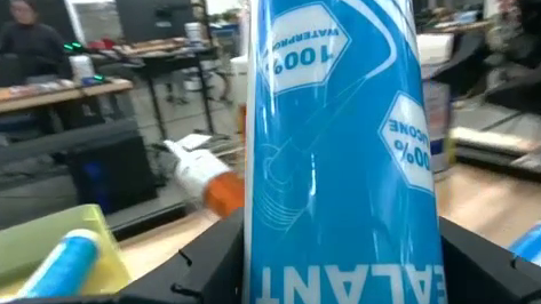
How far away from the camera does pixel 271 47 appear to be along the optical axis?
9.3 cm

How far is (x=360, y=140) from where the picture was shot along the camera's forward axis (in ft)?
0.258

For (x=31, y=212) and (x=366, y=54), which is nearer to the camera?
(x=366, y=54)

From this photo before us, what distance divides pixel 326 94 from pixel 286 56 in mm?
15

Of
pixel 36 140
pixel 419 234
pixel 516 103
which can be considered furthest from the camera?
pixel 36 140

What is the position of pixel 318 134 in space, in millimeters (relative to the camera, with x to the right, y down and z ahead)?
(11, -4, 80)

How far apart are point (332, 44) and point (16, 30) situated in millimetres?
3669

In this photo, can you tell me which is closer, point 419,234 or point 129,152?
point 419,234

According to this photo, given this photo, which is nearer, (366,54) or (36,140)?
(366,54)

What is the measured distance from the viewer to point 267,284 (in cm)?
7.6

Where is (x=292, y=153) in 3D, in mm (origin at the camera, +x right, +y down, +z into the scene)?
(5, 0, 81)

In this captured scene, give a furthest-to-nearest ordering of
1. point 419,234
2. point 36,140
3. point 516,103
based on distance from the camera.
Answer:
point 36,140, point 516,103, point 419,234

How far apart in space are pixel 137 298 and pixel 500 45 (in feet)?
1.458

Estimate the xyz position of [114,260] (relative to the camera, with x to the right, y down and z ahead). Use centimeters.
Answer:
(-17.1, 12.0, 42.4)

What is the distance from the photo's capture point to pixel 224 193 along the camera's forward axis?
413 millimetres

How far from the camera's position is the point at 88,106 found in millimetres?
2867

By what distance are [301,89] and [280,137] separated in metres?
0.012

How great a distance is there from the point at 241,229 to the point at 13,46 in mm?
3668

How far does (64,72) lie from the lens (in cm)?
296.3

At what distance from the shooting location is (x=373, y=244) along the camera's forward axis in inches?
2.82

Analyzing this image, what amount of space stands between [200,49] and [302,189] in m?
3.362

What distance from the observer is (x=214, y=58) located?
338.1cm

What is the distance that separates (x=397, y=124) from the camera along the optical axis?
3.19 inches
